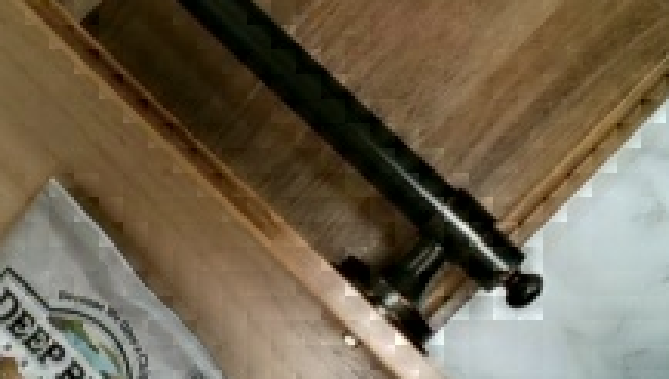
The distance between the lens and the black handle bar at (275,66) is 38 centimeters.
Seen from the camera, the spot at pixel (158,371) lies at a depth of 40 centimeters.
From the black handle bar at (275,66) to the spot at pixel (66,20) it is 8 centimeters.
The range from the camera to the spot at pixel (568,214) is 46 centimeters.
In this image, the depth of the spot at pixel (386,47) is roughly 46 centimeters.
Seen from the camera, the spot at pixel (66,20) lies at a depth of 36 centimeters.
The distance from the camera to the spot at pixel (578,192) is 46 centimeters.
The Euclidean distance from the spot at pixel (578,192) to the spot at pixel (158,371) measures 21 centimeters.
